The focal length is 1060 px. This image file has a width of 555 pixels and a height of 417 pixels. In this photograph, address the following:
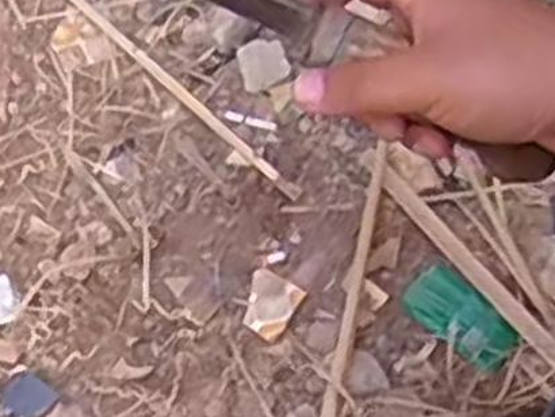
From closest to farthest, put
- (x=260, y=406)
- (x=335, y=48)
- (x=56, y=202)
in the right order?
(x=335, y=48) < (x=260, y=406) < (x=56, y=202)

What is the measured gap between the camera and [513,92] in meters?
0.42

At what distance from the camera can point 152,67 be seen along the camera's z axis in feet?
3.40

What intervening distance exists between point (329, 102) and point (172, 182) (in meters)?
0.55

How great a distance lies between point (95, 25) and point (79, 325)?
0.34 metres

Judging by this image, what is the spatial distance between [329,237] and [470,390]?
18.4 centimetres

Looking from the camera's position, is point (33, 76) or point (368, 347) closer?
point (368, 347)

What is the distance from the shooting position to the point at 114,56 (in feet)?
3.46

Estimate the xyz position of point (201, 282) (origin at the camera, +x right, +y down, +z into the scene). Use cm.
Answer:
(-6.7, 6.4, 92.2)

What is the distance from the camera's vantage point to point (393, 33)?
0.46m

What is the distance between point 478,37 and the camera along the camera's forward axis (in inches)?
16.91

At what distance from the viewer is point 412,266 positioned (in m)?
0.95

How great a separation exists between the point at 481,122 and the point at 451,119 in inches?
0.48

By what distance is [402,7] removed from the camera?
1.506ft

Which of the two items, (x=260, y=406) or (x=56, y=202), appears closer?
(x=260, y=406)

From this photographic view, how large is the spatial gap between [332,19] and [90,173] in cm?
56.0

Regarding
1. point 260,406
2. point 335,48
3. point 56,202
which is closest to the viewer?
point 335,48

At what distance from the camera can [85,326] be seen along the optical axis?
896 millimetres

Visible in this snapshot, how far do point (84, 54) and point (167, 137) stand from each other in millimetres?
134

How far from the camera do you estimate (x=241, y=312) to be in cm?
91.4

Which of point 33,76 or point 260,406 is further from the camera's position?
point 33,76

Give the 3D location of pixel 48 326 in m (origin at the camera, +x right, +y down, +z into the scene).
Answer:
(-0.195, 0.101, 0.894)

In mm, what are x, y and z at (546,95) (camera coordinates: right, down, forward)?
(105, -44, 415)
